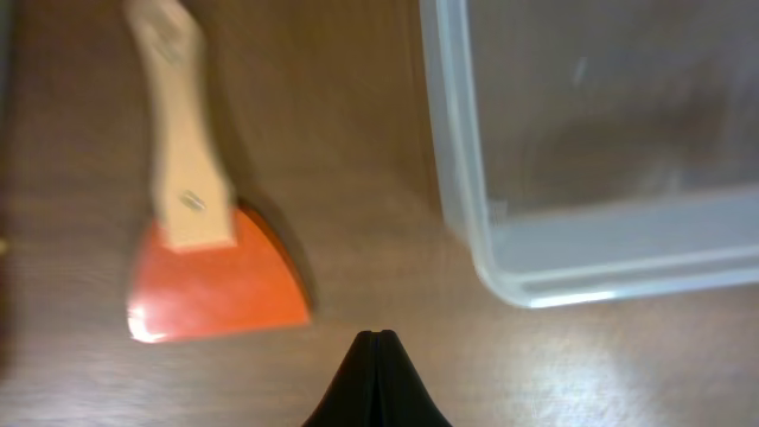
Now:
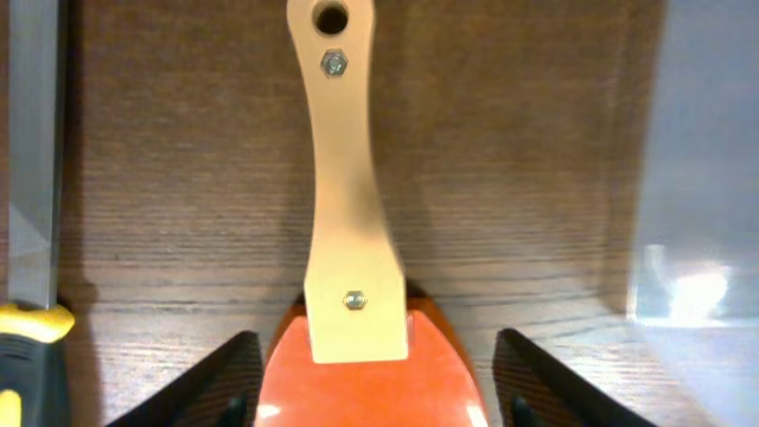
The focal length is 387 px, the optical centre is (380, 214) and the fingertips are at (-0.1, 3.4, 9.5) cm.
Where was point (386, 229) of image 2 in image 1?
[212, 154]
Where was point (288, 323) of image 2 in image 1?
[149, 224]
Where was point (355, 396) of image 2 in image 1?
[202, 275]
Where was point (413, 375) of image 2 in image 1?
[243, 260]
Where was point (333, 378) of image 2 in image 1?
[185, 263]
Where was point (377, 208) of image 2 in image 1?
[206, 140]
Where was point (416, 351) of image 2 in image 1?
[244, 243]
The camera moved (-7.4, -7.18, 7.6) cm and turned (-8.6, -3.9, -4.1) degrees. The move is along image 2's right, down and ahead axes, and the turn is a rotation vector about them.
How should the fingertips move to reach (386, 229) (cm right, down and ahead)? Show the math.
Match in image 1: (212, 154)
Lens distortion: small
Without the rotation = (212, 154) rotated by (8.6, 3.9, 4.1) degrees = (244, 84)
Parallax in y = 84 − 229 = -145 px
Pixels from centre = 84 − 214 = -130 px
Depth = (focal length × move down − pixels from centre × move ahead) ÷ parallax = (387 × (-7.18) − (-130) × 7.6) ÷ (-145) = (-2778.66 − (-988)) ÷ (-145) = -1790.66 ÷ (-145) = 12.3 cm
Right of the camera = (x − centre x) × depth ÷ focal length = (386 − 380) × 12.3 ÷ 387 = 0.2 cm
Down from the camera = (y − centre y) × depth ÷ focal length = (229 − 214) × 12.3 ÷ 387 = 0.5 cm
Offset = (right, down, depth) − fingertips = (0.2, 0.5, 12.3) − (-0.1, 3.4, 9.5) = (0.3, -2.9, 2.8) cm
Between the fingers? no
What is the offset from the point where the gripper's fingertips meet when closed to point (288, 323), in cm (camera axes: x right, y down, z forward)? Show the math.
Match in image 1: (149, 224)
Lens distortion: small
Without the rotation = (149, 224) rotated by (8.6, 3.9, 4.1) degrees = (183, 151)
Parallax in y = 151 − 323 = -172 px
Pixels from centre = 151 − 214 = -63 px
Depth = (focal length × move down − pixels from centre × move ahead) ÷ parallax = (387 × (-7.18) − (-63) × 7.6) ÷ (-172) = (-2778.66 − (-478.8)) ÷ (-172) = -2299.86 ÷ (-172) = 13.4 cm
Right of the camera = (x − centre x) × depth ÷ focal length = (288 − 380) × 13.4 ÷ 387 = -3.2 cm
Down from the camera = (y − centre y) × depth ÷ focal length = (323 − 214) × 13.4 ÷ 387 = 3.8 cm
Offset = (right, down, depth) − fingertips = (-3.2, 3.8, 13.4) − (-0.1, 3.4, 9.5) = (-3.1, 0.4, 3.9) cm
Between the fingers? no
